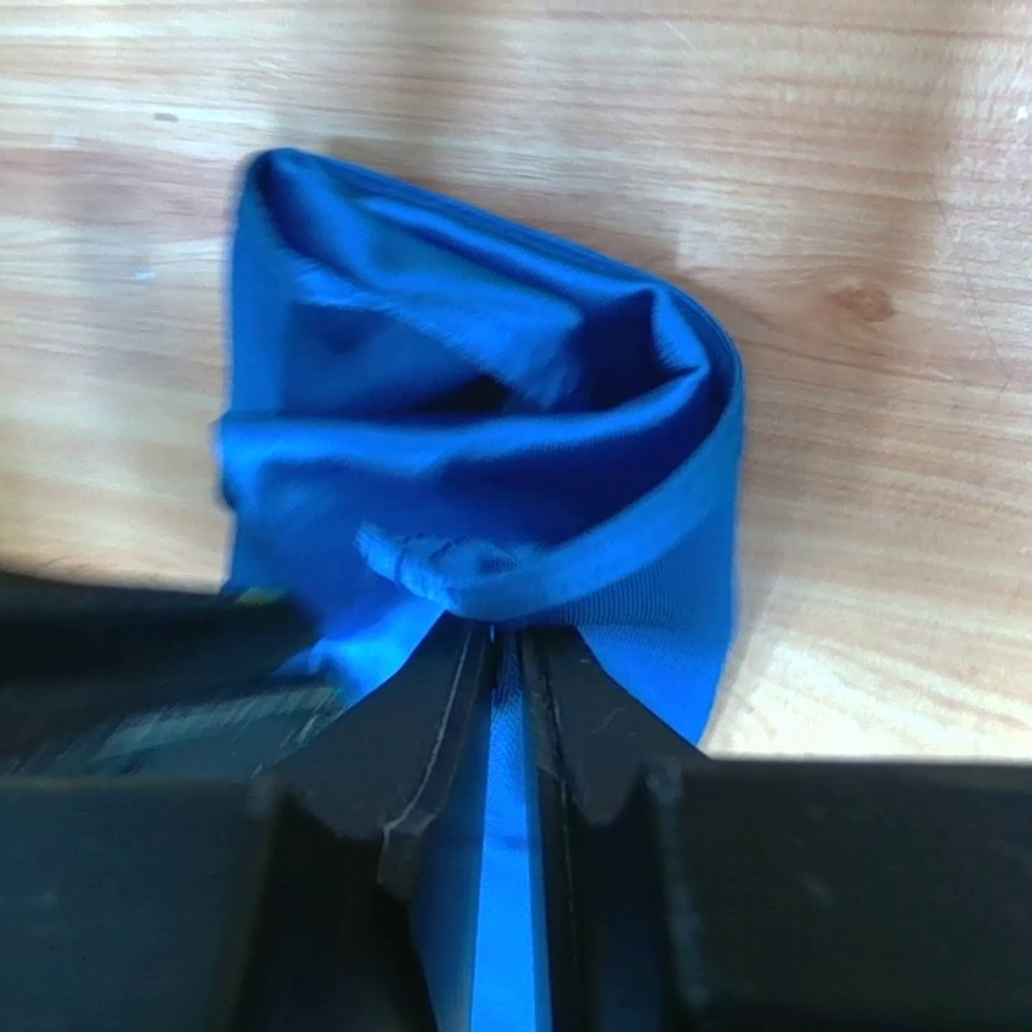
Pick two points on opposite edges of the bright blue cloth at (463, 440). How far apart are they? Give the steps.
Real span ≈ 8.9 cm
Endpoints: (229, 411), (738, 476)
Span in the image = √((738 − 229)² + (476 − 411)²) = 513 px
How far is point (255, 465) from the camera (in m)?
0.160
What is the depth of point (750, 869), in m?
0.032
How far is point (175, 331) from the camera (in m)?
0.185
